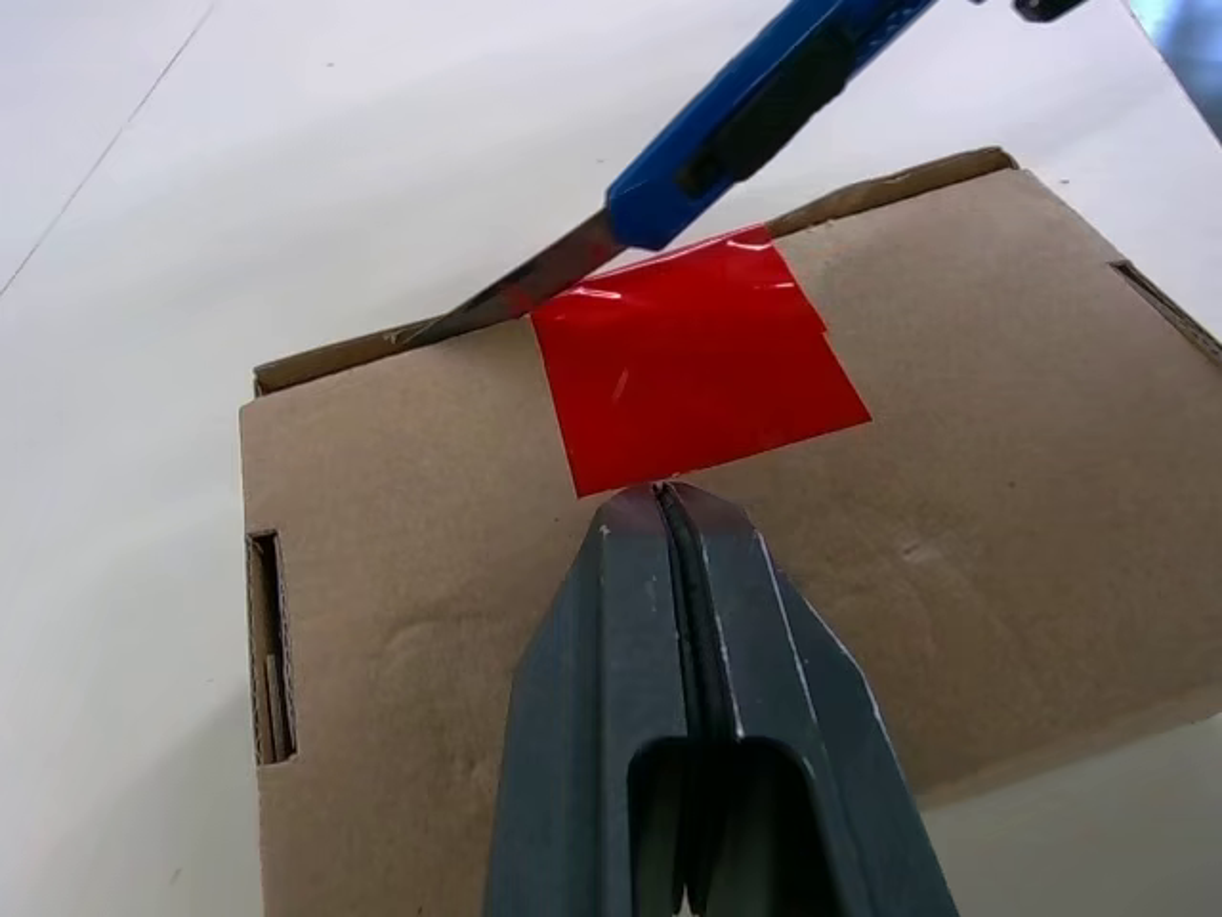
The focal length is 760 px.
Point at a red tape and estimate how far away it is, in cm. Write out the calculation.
Position in the image: (690, 362)
Edge pixels: (555, 399), (821, 321)
Apparent size = sqrt((821 - 555)**2 + (399 - 321)**2) = 277 px
Real size ~ 4.4 cm
Distance = focal length * real size / apparent size = 760 * 4.4 / 277 = 12.1 cm
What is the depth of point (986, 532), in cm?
9.9
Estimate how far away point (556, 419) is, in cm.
11.6
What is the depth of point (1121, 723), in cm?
8.5
